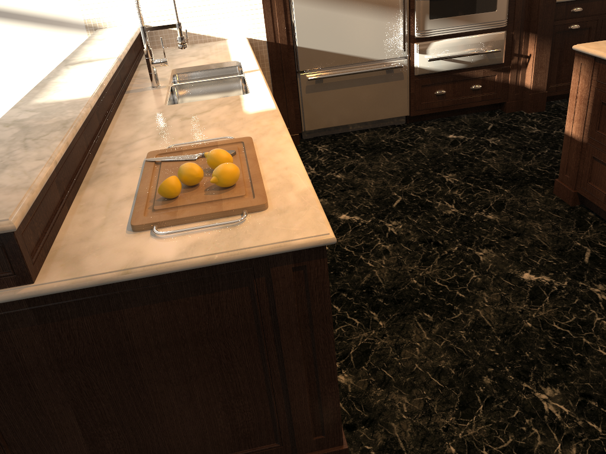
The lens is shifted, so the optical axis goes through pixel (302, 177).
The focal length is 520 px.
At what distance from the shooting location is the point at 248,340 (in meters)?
1.47

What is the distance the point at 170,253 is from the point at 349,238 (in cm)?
176

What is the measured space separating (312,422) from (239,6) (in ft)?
9.74

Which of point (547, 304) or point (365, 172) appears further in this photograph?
point (365, 172)

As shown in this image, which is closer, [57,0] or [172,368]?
[172,368]

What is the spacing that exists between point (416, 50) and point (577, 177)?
5.46 ft

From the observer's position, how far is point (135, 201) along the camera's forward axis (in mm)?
1601

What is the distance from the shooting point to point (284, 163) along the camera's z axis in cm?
175

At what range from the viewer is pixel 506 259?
2.66 meters

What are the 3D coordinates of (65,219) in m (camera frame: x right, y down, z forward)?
(-0.70, 0.12, 1.54)

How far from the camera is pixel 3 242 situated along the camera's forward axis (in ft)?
3.94

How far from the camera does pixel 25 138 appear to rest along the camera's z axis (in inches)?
65.6

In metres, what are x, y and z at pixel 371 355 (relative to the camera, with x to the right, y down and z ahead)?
(0.28, 0.74, 2.16)

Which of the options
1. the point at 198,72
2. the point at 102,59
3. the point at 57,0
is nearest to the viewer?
the point at 102,59

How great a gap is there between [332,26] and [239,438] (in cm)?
306

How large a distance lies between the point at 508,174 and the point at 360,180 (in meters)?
0.98

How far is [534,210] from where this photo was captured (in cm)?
305

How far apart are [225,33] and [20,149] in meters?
2.47

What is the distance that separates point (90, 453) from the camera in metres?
1.54

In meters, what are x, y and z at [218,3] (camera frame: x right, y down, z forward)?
(-0.61, -1.24, 3.74)

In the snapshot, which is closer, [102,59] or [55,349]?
[55,349]

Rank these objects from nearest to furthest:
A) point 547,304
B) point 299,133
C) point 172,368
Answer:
point 172,368 → point 547,304 → point 299,133

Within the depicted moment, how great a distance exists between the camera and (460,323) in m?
2.28
